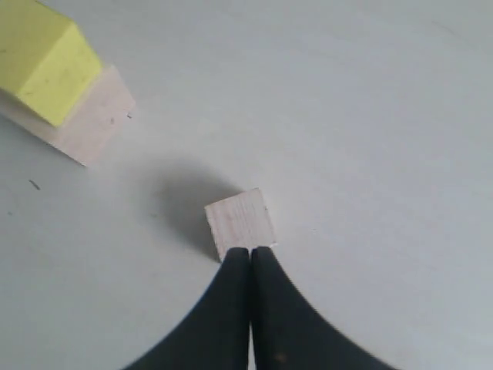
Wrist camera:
(1) sideways and vertical correction to aim the gripper at the yellow cube near (50, 65)?
1) 126 mm right; 51 mm down 2) 126 mm left; 51 mm down 3) 126 mm left; 51 mm up 4) 126 mm right; 51 mm up
Solution: 3
(2) How much more must the gripper move forward for its fingers to be level with the yellow cube near (50, 65)?
1) 237 mm 2) 158 mm
Solution: 2
(3) Euclidean distance, fingertips → the small cube near (239, 219)?
1) 365 mm 2) 192 mm 3) 693 mm
Solution: 2
